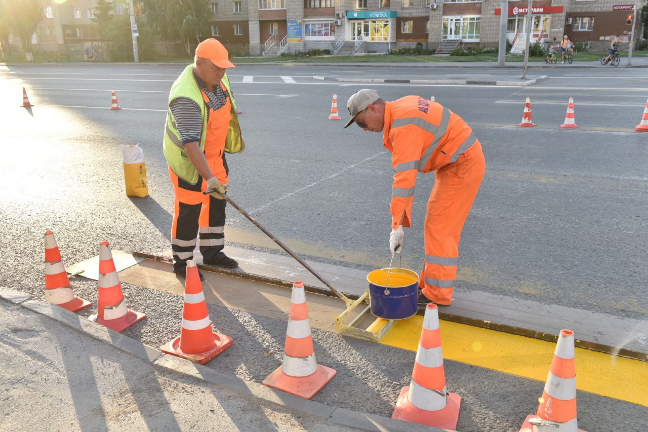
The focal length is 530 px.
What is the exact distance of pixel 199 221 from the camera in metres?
4.77

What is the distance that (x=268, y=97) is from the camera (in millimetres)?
16906

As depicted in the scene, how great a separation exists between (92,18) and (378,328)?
189 ft

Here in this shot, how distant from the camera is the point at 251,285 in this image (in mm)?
4438

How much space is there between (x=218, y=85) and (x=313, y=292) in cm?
185

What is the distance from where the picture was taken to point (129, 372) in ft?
10.4

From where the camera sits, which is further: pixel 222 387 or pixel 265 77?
pixel 265 77

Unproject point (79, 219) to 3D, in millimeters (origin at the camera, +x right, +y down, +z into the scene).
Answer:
(-2810, 35, 6129)

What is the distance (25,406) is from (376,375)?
1941 millimetres

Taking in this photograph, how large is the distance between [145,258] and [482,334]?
10.2 feet

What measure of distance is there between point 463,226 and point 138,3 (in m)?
54.4

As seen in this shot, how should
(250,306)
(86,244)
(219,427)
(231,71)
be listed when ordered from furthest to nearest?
(231,71)
(86,244)
(250,306)
(219,427)

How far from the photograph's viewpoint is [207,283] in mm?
4484

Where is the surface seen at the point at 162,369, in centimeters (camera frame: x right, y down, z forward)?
(-97, 92, 322)

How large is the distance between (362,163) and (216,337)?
5294mm

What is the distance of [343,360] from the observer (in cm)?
334

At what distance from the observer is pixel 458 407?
282cm

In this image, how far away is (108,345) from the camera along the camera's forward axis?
346 centimetres

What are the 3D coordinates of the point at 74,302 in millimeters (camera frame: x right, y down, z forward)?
(-1914, 663, 4090)

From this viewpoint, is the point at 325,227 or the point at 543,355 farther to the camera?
the point at 325,227

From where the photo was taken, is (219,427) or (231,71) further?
(231,71)

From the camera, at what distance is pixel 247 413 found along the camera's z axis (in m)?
2.82

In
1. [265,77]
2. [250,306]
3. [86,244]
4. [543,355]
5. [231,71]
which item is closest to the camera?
[543,355]
